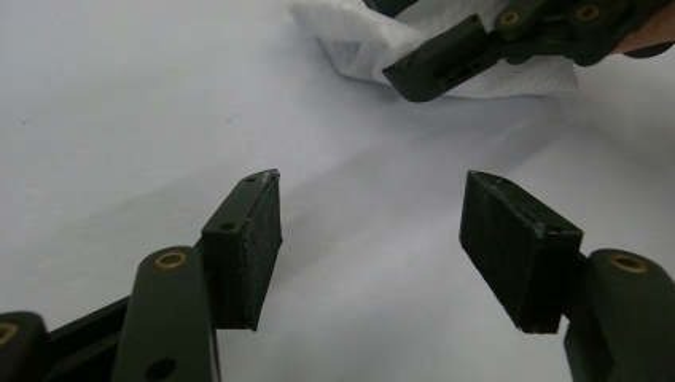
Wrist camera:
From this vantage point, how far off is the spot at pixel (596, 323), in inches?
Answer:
Approximately 2.4 inches.
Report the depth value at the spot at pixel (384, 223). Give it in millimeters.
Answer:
Approximately 146 millimeters.
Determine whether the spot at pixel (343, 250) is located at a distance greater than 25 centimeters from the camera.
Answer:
No.
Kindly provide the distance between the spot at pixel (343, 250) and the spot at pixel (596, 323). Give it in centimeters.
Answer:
Approximately 8.8 centimeters.
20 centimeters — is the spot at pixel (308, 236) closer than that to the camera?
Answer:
Yes.
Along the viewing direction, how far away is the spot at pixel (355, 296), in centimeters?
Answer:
Approximately 13.1 centimeters.
